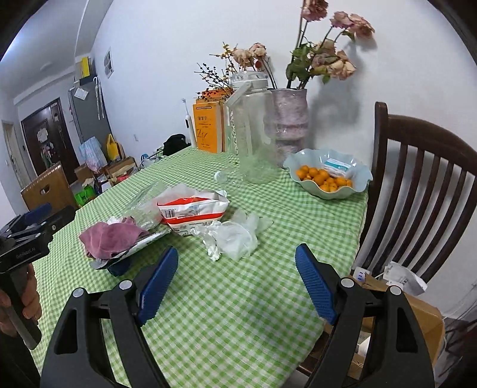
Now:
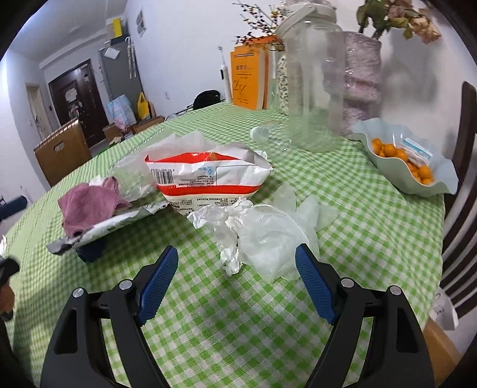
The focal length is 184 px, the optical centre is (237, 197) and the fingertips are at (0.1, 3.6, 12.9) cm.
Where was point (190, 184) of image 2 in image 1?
[185, 216]
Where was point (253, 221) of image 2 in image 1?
[222, 230]
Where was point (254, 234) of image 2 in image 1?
[224, 236]
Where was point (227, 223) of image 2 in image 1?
[209, 234]
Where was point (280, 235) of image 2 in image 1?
[236, 234]
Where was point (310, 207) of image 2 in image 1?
[252, 218]
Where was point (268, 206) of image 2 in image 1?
[229, 222]
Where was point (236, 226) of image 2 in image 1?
[214, 235]
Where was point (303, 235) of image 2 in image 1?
[247, 232]
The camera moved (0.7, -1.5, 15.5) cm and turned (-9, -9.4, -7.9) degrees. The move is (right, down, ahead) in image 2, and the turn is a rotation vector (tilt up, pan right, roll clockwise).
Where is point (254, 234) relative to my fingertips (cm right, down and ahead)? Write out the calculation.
Match in image 1: (224, 236)
Lens distortion: small
Without the rotation = (224, 236) rotated by (9, 9.4, 7.9) degrees = (251, 207)
Shift in y = 207 − 234 = -27 px
Pixels from centre = 207 − 197 = 10 px
Depth = (focal length × move down − pixels from centre × move ahead) / shift = (184 × (-1.5) − 10 × 15.5) / (-27) = (-276 − 155) / (-27) = -431 / (-27) = 16.0 cm
Right of the camera = (x − centre x) × depth / focal length = (254 − 237) × 16.0 / 184 = 1.5 cm
Down from the camera = (y − centre y) × depth / focal length = (234 − 197) × 16.0 / 184 = 3.2 cm
Offset = (right, down, depth) − fingertips = (1.5, 3.2, 16.0) − (0.1, 3.6, 12.9) = (1.4, -0.4, 3.1) cm
Is that point where the fingertips would close? no
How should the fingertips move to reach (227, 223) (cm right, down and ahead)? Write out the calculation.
Match in image 1: (209, 234)
Lens distortion: small
Without the rotation = (209, 234) rotated by (9, 9.4, 7.9) degrees = (237, 202)
Shift in y = 202 − 223 = -21 px
Pixels from centre = 202 − 197 = 5 px
Depth = (focal length × move down − pixels from centre × move ahead) / shift = (184 × (-1.5) − 5 × 15.5) / (-21) = (-276 − 77.5) / (-21) = -353.5 / (-21) = 16.8 cm
Right of the camera = (x − centre x) × depth / focal length = (227 − 237) × 16.8 / 184 = -0.9 cm
Down from the camera = (y − centre y) × depth / focal length = (223 − 197) × 16.8 / 184 = 2.4 cm
Offset = (right, down, depth) − fingertips = (-0.9, 2.4, 16.8) − (0.1, 3.6, 12.9) = (-1.0, -1.2, 3.9) cm
Is that point where the fingertips would close? no
